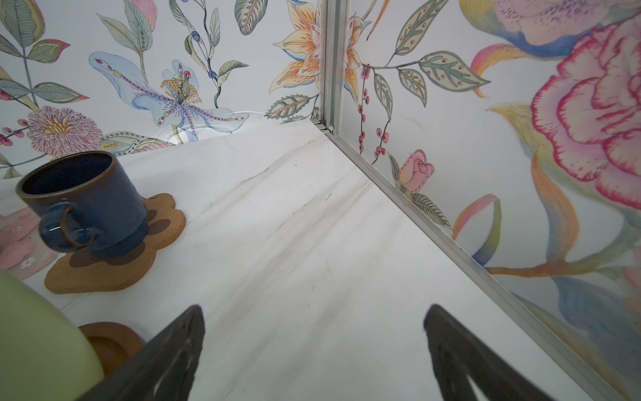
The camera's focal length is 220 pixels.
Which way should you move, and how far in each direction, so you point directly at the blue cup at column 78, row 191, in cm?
17.6 cm left / 0.9 cm up.
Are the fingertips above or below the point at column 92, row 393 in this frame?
Above.
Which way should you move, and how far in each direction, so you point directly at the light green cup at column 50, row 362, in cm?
12.2 cm left / 2.8 cm down.
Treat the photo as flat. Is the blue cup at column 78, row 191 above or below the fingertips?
Above.
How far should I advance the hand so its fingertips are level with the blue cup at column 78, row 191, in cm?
About 9.3 cm.
